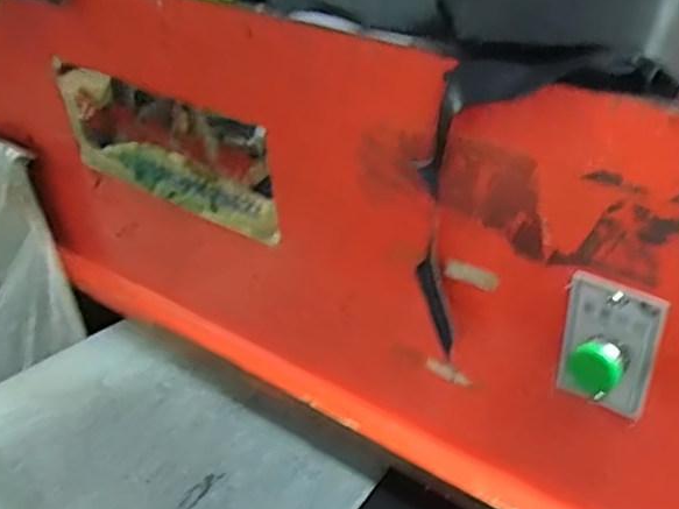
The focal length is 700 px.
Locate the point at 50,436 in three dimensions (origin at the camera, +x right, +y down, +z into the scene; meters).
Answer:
(-0.274, 0.179, 0.728)

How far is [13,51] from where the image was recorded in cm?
71.8

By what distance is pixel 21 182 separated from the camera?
823 millimetres

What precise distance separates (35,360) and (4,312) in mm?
62

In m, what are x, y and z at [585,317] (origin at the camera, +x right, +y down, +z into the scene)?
(0.155, 0.039, 0.424)

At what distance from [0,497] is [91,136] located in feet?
1.16

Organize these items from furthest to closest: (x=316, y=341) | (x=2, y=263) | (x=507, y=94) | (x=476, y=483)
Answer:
(x=2, y=263) → (x=316, y=341) → (x=476, y=483) → (x=507, y=94)

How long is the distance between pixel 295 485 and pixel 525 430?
24.0 cm

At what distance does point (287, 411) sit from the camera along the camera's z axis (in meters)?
0.72

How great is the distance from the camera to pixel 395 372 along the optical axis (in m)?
0.58

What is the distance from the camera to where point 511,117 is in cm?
40.0

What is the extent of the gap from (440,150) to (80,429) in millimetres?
494

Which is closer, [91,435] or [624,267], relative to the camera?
[624,267]

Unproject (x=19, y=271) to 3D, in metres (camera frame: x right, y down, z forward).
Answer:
(-0.336, 0.024, 0.836)

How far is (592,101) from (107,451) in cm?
56.2

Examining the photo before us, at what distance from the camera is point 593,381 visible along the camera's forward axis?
1.368 feet

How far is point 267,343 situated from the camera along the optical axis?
2.457 ft

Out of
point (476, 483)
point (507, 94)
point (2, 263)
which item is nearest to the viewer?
point (507, 94)

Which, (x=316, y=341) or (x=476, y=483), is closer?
(x=476, y=483)

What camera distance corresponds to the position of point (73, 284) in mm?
857

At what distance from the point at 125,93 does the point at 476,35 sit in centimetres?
44.4

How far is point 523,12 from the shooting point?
1.292ft

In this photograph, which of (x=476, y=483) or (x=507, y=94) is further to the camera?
(x=476, y=483)
